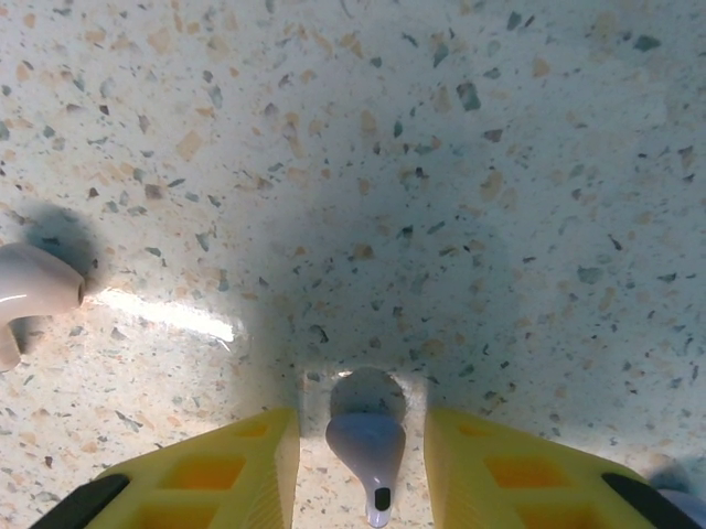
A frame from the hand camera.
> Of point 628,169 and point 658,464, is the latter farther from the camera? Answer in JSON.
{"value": true}
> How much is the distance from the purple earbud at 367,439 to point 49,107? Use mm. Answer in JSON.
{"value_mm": 84}
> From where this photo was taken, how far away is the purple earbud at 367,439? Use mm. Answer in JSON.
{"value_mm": 84}
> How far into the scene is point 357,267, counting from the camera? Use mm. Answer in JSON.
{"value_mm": 83}
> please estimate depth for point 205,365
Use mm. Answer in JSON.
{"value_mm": 92}
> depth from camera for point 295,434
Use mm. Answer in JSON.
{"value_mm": 89}
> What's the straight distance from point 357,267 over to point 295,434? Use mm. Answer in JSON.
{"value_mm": 37}
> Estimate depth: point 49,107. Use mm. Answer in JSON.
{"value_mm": 76}
